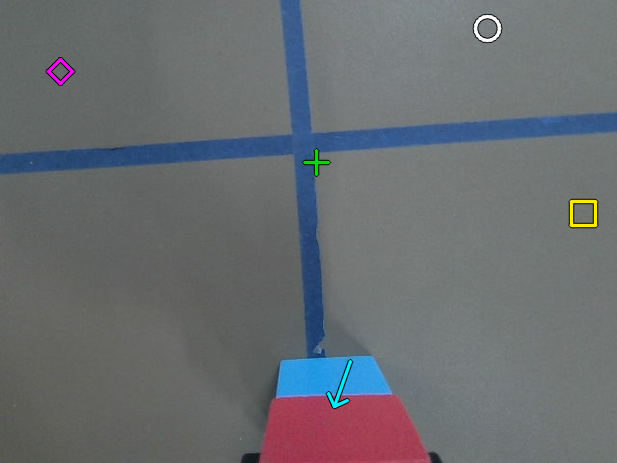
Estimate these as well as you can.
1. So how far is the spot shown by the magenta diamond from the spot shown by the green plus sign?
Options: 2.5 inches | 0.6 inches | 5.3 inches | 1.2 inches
5.3 inches
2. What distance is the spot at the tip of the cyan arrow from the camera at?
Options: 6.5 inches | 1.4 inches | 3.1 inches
6.5 inches
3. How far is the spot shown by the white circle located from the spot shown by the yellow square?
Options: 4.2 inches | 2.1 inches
4.2 inches
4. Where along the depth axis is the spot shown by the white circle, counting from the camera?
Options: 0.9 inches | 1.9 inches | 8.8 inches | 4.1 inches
8.8 inches
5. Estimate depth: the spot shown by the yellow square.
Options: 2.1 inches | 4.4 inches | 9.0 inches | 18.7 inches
9.0 inches
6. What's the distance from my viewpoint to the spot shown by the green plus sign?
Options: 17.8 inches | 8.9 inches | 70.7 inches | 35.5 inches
8.9 inches
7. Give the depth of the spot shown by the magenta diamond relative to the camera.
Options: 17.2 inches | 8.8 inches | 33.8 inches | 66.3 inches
8.8 inches
